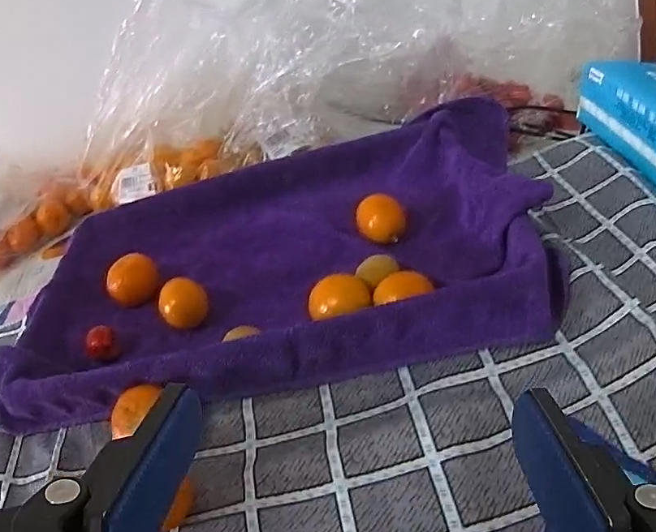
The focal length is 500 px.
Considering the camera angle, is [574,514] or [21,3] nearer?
[574,514]

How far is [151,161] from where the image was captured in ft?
1.509

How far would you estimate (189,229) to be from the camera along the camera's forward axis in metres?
0.408

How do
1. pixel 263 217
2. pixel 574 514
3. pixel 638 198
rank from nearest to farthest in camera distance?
1. pixel 574 514
2. pixel 638 198
3. pixel 263 217

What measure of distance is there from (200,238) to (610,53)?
1.555 feet

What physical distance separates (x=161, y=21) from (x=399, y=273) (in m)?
0.341

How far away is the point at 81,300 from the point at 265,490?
22.4 cm

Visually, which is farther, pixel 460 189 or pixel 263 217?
pixel 263 217

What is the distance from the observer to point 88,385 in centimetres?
25.3

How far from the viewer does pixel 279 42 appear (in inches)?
16.25

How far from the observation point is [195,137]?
1.573 feet

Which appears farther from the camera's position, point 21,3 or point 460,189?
point 21,3

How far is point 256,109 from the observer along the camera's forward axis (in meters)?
0.430

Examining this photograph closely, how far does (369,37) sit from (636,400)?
0.329 m

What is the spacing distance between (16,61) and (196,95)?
25.7 cm

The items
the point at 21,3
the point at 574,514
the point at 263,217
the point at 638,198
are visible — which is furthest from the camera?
the point at 21,3

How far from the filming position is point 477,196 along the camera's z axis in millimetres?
304

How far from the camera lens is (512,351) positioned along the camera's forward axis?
0.786 feet

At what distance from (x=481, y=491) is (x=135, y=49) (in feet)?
1.530

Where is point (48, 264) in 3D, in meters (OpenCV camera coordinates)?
(-0.280, -0.001, 0.445)

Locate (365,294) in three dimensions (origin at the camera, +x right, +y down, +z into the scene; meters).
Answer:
(0.020, 0.015, 0.267)

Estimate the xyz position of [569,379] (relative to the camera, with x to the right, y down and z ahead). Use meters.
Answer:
(0.114, 0.055, 0.214)

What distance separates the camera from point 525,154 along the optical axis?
37.9 cm
